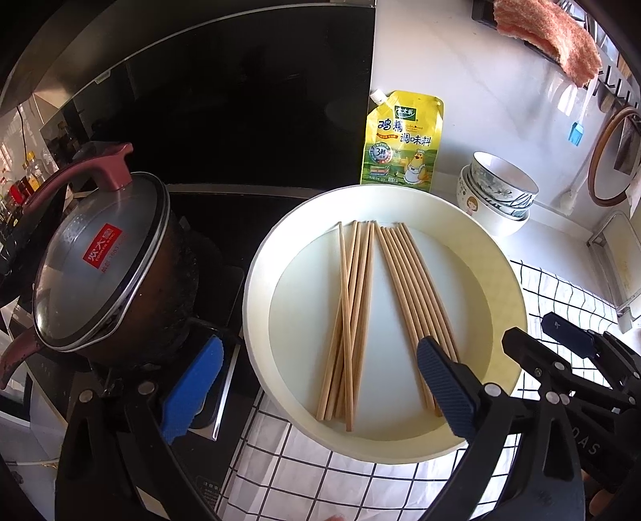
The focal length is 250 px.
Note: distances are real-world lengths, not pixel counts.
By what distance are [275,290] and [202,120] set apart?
28.7 centimetres

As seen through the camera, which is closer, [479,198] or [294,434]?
[294,434]

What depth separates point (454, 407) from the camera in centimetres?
6.8

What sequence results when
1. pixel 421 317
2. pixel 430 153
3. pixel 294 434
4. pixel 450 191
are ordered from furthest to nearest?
pixel 450 191
pixel 430 153
pixel 421 317
pixel 294 434

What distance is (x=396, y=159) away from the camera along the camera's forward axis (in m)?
0.352

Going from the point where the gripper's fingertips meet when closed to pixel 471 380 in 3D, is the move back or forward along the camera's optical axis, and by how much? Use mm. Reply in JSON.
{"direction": "back", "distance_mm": 62}

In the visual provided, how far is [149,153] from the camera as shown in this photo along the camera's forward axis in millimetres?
354

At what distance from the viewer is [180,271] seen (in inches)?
7.53

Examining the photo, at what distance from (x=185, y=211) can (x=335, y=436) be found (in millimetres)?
397

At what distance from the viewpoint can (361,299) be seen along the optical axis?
0.849ft

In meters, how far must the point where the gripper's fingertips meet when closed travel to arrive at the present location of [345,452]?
0.093

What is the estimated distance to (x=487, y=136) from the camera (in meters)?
0.297

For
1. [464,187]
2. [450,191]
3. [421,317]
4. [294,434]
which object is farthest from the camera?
[450,191]

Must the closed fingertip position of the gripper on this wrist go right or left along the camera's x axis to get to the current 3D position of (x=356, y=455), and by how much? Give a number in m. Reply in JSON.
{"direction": "right", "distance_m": 0.025}

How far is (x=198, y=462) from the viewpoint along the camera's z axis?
0.574 feet

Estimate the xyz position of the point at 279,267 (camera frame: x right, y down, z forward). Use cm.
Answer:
(-4.5, -0.2, 26.6)

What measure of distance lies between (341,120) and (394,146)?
110 mm

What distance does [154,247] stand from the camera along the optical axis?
14.7cm

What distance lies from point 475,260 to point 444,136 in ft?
0.704

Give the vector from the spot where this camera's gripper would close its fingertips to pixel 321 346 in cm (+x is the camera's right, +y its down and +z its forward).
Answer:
(0.1, 4.2, 10.2)

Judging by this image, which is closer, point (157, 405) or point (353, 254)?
point (157, 405)

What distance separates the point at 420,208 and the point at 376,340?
0.173m

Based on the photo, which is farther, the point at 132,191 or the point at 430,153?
the point at 430,153

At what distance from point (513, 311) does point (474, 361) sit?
0.071 metres

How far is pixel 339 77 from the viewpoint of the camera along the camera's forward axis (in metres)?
0.225

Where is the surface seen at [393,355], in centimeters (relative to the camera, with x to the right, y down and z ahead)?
(7.3, 8.6, 22.7)

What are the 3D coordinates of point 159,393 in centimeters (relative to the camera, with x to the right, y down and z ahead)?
(-5.2, 4.0, 5.9)
